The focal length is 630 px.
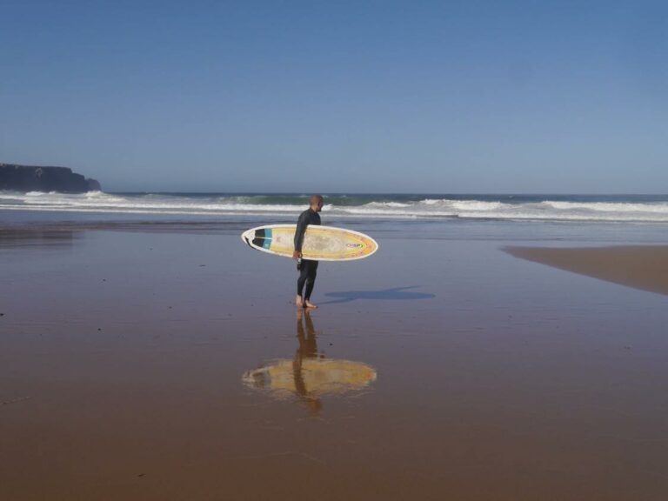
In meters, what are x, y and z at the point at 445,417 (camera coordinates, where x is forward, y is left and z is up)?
(3.98, -0.71, -1.06)

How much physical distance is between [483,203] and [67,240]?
1399 inches

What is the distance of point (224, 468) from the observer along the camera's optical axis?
3223mm

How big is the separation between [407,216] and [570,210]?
1388 cm

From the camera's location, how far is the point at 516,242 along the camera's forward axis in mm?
17391

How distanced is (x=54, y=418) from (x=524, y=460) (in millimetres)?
2800

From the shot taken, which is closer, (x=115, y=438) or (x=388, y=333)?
(x=115, y=438)

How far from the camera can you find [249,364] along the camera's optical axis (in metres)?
5.13

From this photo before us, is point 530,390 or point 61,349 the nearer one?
point 530,390

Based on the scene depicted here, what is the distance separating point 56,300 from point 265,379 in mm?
4278

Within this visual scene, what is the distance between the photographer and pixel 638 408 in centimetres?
417

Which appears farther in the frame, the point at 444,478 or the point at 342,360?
the point at 342,360

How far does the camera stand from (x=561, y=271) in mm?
11211

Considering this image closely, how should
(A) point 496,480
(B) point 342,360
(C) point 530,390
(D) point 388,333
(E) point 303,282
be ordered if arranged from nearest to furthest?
(A) point 496,480
(C) point 530,390
(B) point 342,360
(D) point 388,333
(E) point 303,282

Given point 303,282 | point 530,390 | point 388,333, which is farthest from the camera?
point 303,282

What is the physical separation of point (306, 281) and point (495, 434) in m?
5.13

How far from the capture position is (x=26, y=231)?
19484 millimetres

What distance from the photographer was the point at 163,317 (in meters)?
6.92

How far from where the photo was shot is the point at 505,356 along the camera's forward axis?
5.48 meters

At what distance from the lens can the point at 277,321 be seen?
693 centimetres

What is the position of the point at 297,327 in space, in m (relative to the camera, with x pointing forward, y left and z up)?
(6.66, 0.38, -0.82)

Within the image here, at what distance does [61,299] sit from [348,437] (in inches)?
218

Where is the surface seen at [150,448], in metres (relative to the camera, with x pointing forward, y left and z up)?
(3.46, 1.01, -1.09)
